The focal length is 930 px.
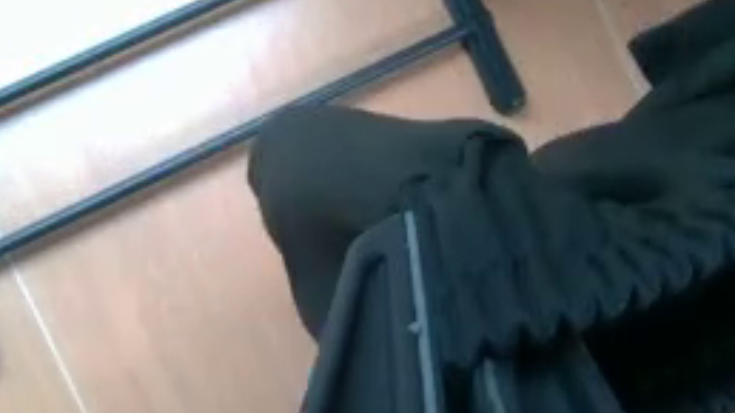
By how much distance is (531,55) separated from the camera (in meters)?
1.228

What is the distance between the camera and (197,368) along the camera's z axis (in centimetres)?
112.1

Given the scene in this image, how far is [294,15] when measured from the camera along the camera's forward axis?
119.4 centimetres

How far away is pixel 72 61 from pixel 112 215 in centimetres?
19.0

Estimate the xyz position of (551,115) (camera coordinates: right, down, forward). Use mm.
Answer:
(239, -117, 1220)

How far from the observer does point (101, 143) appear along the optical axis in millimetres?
1140

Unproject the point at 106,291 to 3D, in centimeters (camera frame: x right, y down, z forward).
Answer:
(-31.4, 10.3, 111.8)

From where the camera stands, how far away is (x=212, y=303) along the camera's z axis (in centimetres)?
113.4

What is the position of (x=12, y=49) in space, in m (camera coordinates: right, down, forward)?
(-0.428, -0.188, 1.139)

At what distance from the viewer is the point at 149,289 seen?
44.31 inches

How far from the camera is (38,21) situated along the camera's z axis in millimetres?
1148

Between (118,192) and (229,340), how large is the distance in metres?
0.223

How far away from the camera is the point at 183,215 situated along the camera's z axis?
1143 millimetres

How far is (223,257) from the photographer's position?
45.00 inches
